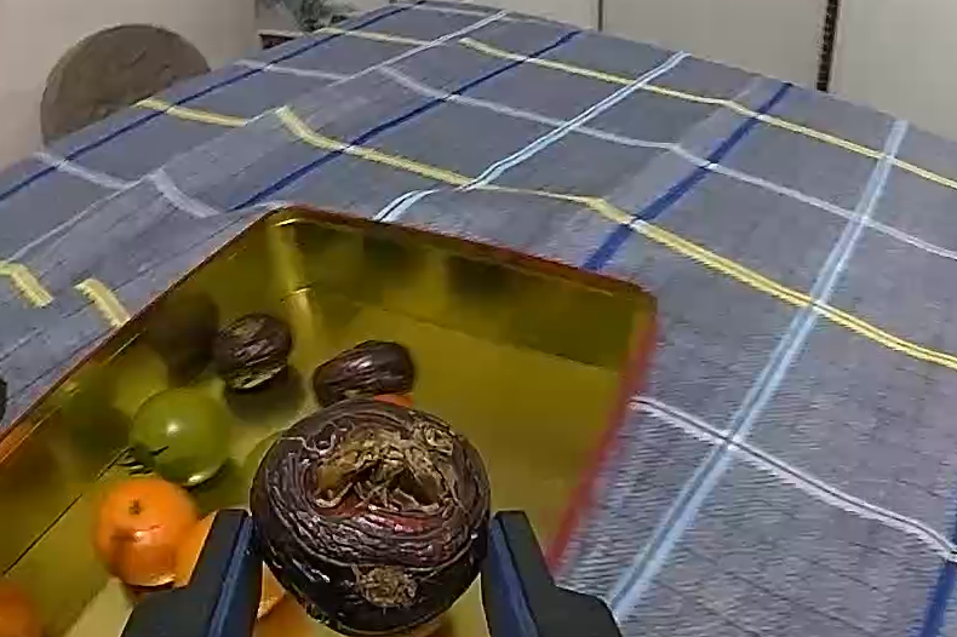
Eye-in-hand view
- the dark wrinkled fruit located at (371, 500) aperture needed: 38 mm.
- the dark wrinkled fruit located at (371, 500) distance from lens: 110 mm.
